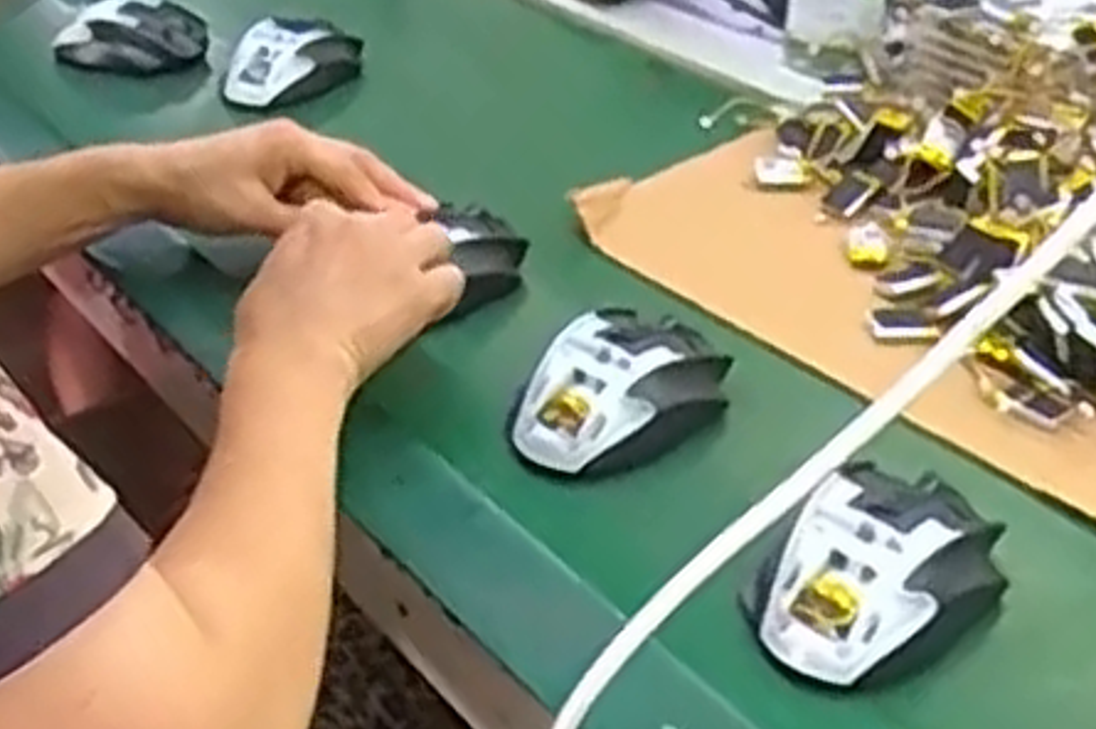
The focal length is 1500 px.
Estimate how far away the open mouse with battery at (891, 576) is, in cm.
57.7
